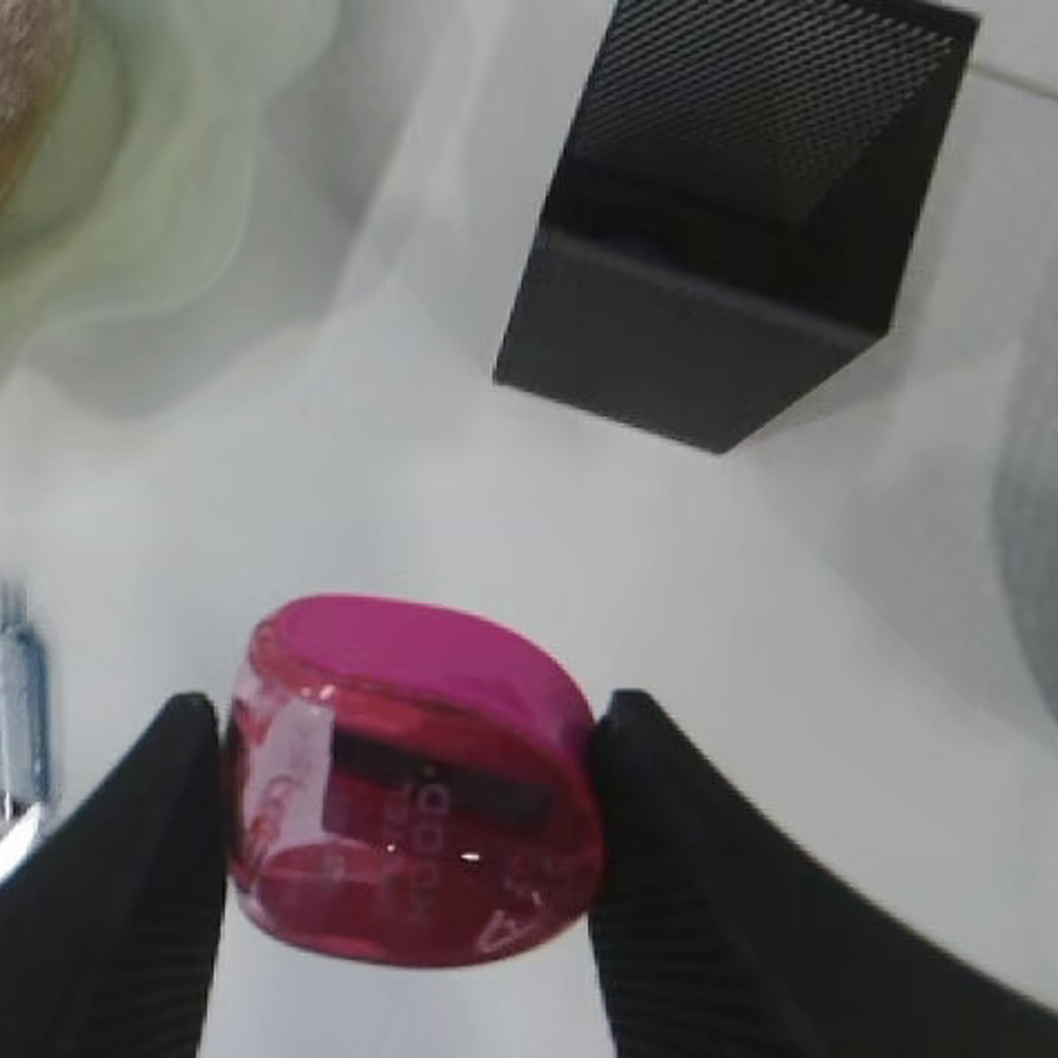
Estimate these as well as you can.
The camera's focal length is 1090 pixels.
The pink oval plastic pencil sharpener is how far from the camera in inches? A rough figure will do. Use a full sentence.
The estimated depth of the pink oval plastic pencil sharpener from the camera is 4 inches.
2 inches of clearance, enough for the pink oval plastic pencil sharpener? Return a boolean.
True
